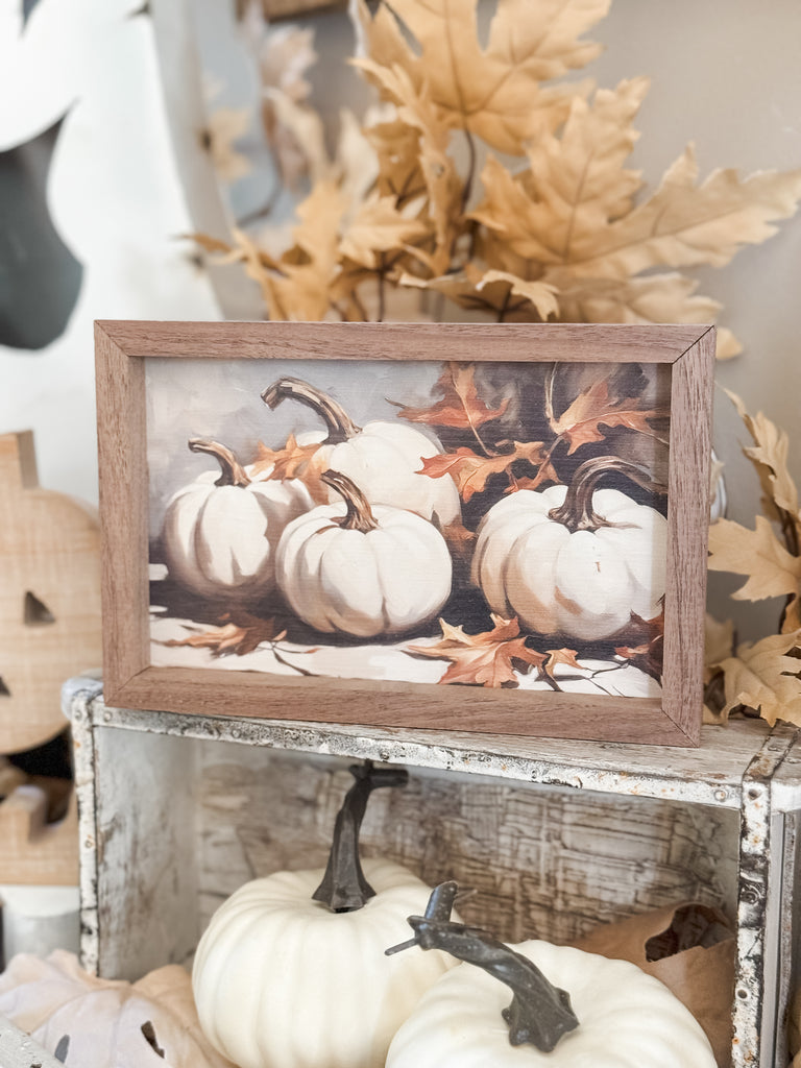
Estimate the camera's range to the brown wood frame seen at column 403, row 698. Measure in centimeters. Format: JSON
Answer: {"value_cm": 67.6}
So how far is the brown wood frame seen at column 403, row 698 from the spot at column 222, row 149, in centimeters? Format: JSON
Answer: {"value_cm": 44.0}
What is the direct line distance between the framed sign seen at column 408, row 523 and the painted pumpkin stem seen at column 504, row 966, in centimeters? Format: JSON
Answer: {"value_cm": 21.3}
Figure out whether the spot at column 61, row 203 or the painted pumpkin stem seen at column 504, row 966 is nearer the camera. Format: JSON
Answer: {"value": "painted pumpkin stem seen at column 504, row 966"}
Can you estimate how far the spot at column 287, row 73 is from the spot at column 222, row 57, in centimeters? Format: JSON
Answer: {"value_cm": 4.7}
What is the distance between the camera and the framed sign, in centimeters? Format: JSON
Answer: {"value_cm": 66.9}
Give me the depth of the spot at column 287, row 73. Measure in centimeters. Format: JSON
Answer: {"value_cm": 89.7}
Find the distance between the spot at column 222, row 149 and the camera. Measure in centimeters. Format: JSON
Answer: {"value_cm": 92.3}
